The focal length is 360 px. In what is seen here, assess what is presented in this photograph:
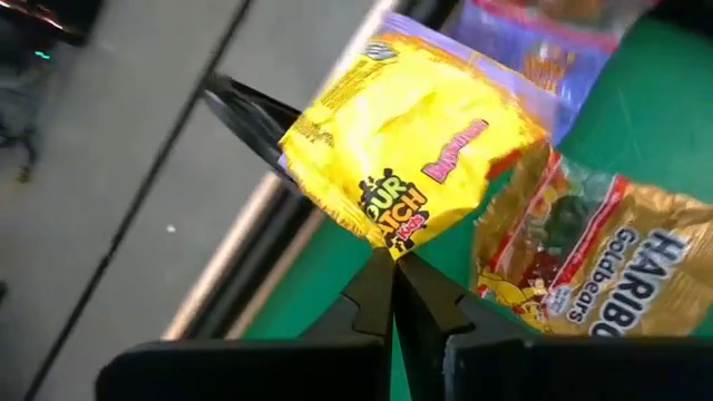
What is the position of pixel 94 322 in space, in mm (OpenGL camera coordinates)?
(-1412, -635, -1871)

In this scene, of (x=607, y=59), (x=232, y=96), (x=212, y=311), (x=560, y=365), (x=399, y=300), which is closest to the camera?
(x=560, y=365)

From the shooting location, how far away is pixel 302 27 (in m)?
1.348

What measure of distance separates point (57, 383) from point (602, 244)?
275.5 cm

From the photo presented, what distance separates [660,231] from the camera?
0.423ft

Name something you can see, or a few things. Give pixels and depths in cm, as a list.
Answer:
- yellow candy packet [407,150]: 9.9 cm

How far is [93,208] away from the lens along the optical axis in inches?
76.76

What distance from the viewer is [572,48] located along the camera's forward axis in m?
0.146

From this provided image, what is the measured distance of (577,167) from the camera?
0.146 metres

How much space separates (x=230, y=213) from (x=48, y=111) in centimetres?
177.8

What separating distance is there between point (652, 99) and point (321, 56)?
1284 mm

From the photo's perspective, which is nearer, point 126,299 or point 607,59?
point 607,59

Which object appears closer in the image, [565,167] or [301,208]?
[565,167]

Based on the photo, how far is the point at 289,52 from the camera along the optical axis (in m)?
1.372

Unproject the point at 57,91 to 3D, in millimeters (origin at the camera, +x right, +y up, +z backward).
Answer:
(-1915, 682, -2232)

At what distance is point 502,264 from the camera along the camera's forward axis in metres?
0.152

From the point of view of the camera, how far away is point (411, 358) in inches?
3.24

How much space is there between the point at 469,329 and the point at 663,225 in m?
0.113
